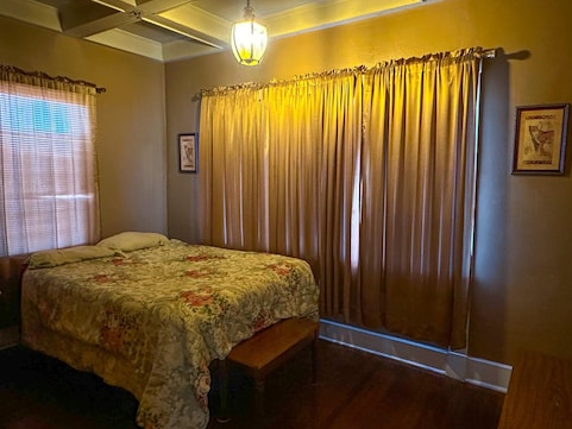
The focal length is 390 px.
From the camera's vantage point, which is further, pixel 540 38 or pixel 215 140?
pixel 215 140

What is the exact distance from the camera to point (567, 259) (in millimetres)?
2334

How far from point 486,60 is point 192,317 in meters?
2.41

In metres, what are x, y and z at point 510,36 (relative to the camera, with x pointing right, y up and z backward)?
(1.42, 1.13, -2.41)

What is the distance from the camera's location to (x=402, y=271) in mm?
2859

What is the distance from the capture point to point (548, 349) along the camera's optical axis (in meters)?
2.44

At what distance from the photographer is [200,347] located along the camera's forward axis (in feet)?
6.75

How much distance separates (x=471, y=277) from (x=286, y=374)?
1.47 meters

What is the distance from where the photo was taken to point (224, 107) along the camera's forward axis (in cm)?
372

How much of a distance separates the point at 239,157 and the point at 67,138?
1.49 m

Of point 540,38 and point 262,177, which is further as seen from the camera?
point 262,177

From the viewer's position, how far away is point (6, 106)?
3020 millimetres

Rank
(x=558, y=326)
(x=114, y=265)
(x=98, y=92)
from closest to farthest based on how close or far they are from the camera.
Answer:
(x=558, y=326)
(x=114, y=265)
(x=98, y=92)

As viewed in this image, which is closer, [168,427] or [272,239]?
[168,427]

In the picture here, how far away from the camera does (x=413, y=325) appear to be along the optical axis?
285 centimetres

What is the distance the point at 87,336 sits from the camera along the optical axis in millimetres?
2356

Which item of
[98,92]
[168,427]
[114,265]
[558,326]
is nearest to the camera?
[168,427]

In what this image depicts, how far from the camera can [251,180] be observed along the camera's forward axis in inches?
141

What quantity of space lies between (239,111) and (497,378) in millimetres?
2968

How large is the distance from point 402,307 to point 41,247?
2.97 m

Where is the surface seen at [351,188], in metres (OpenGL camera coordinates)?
(0.52, 0.21, -3.04)

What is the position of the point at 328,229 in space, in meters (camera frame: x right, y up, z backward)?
(0.35, -0.12, -3.16)

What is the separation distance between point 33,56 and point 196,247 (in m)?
2.07
